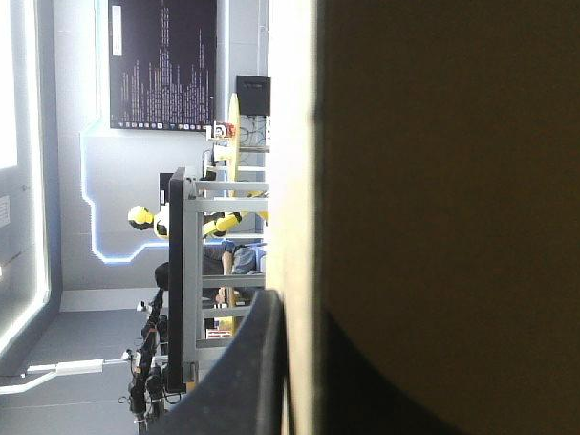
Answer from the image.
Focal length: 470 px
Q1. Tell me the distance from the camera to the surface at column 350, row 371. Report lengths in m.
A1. Approx. 0.08 metres

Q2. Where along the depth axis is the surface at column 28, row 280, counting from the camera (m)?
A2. Approx. 4.55 metres

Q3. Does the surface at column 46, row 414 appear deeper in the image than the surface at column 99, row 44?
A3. No

